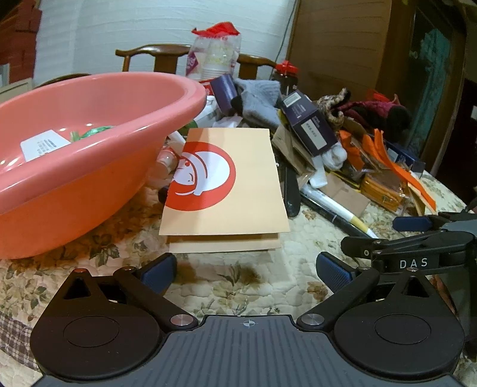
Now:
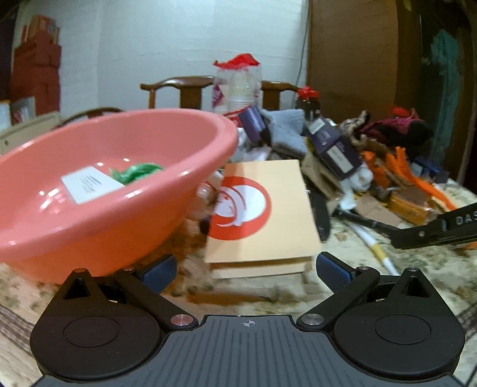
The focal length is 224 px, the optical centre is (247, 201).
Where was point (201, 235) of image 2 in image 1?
[160, 204]
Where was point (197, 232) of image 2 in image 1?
[156, 202]
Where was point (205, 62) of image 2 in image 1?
[186, 32]
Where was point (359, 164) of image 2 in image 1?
[334, 142]
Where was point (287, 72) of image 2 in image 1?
[267, 48]
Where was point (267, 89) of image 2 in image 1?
[244, 62]
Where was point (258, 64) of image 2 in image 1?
[238, 34]
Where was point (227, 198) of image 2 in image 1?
[189, 164]
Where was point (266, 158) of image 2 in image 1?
[235, 127]
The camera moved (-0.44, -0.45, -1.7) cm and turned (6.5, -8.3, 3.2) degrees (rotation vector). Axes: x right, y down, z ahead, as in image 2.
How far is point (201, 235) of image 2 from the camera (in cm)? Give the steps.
In image 1: (160, 204)
Lens distortion: small
Corrected for the turn = (160, 204) rotated by (-6.5, 8.3, -3.2) degrees = (196, 233)
Disparity in x = 196 - 201 = -5 px, too small to triangulate
Estimated depth ~ 23.5 cm
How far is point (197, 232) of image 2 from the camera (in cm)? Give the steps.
In image 1: (156, 202)
Lens distortion: small
Corrected for the turn = (156, 202) rotated by (-6.5, 8.3, -3.2) degrees = (192, 231)
Disparity in x = 192 - 197 = -5 px, too small to triangulate
Estimated depth ~ 23.7 cm
